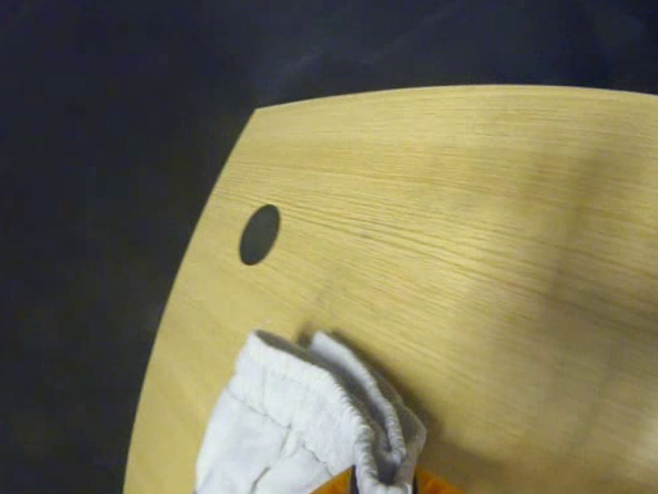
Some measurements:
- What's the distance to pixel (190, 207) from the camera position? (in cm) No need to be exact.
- 49 centimetres or so.
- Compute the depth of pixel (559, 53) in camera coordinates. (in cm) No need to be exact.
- Somewhere near 47 centimetres.
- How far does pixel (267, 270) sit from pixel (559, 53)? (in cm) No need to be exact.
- That's roughly 54 centimetres.
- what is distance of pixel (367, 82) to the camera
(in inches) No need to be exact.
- 21 inches or so.
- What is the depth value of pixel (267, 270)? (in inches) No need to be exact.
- About 14 inches from the camera.
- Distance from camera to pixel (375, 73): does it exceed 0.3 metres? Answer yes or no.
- Yes.
